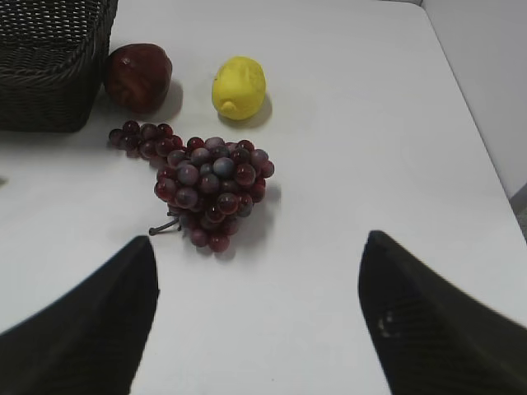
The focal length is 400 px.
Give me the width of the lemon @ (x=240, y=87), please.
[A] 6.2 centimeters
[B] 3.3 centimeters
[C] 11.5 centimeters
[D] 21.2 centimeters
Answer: [A] 6.2 centimeters
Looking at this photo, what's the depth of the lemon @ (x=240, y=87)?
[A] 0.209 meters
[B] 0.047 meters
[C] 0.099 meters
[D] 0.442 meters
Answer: [D] 0.442 meters
